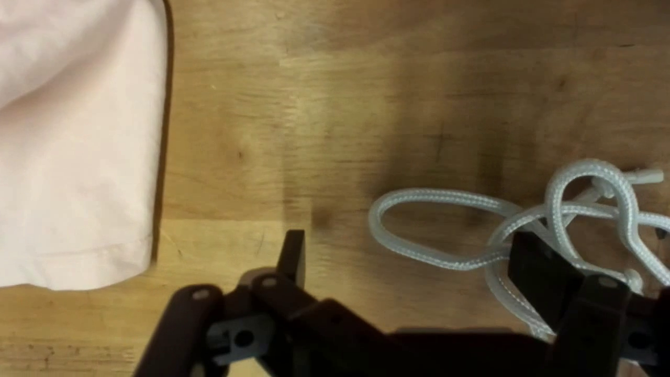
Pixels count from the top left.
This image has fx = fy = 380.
Pixel x=395, y=181 — depth?
(a) 176 mm
(b) 334 mm
-> (a) 176 mm
Say which is nearer to the lens: pixel x=280, y=117 or pixel x=213, y=331.
(a) pixel x=213, y=331
(b) pixel x=280, y=117
-> (a) pixel x=213, y=331
How far from pixel x=411, y=85 is pixel x=395, y=181?
(a) 125 mm
(b) 73 mm
(c) 214 mm
(d) 43 mm
-> (d) 43 mm
Please report the distance between the lens and pixel x=203, y=145.
(a) 182 mm
(b) 101 mm
-> (a) 182 mm
